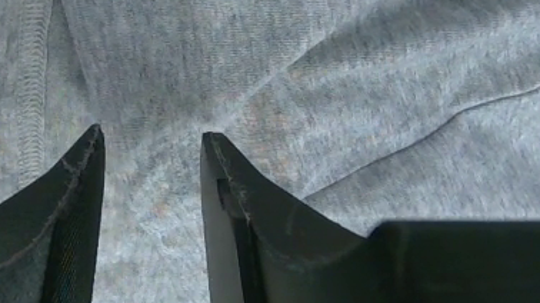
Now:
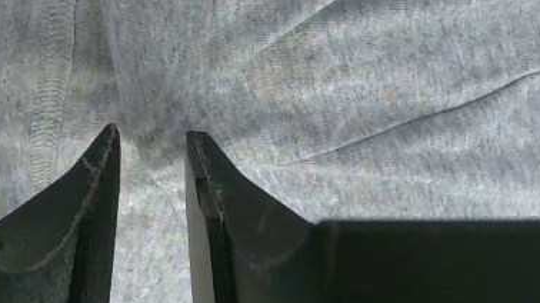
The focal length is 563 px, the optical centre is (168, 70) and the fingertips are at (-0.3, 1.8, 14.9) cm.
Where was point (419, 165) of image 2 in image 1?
[384, 205]
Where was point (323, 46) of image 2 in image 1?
[287, 100]
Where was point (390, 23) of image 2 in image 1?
[340, 74]
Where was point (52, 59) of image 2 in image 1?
[26, 113]
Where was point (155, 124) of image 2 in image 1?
[137, 168]
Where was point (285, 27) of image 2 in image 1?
[254, 87]
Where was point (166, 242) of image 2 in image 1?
[156, 286]
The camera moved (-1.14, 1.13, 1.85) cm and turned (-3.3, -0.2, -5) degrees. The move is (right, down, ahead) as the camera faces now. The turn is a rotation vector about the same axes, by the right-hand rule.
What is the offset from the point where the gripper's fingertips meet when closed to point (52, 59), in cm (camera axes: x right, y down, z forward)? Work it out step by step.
Same point in image 1: (26, 113)
Lens distortion: small
Corrected for the turn = (26, 113) rotated by (3.3, 0.2, 5) degrees = (27, 68)
Disparity in x = 27 − 52 = -25 px
Pixels from centre = 27 − 168 = -141 px
Depth = (focal length × move right − pixels from centre × move ahead) ÷ disparity = (563 × (-1.14) − (-141) × 1.85) ÷ (-25) = (-641.82 − (-260.85)) ÷ (-25) = -380.97 ÷ (-25) = 15.2 cm
Right of the camera = (x − centre x) × depth ÷ focal length = (52 − 168) × 15.2 ÷ 563 = -3.1 cm
Down from the camera = (y − centre y) × depth ÷ focal length = (59 − 70) × 15.2 ÷ 563 = -0.3 cm
Offset = (right, down, depth) − fingertips = (-3.1, -0.3, 15.2) − (-0.3, 1.8, 14.9) = (-2.8, -2.1, 0.3) cm
Between the fingers? no
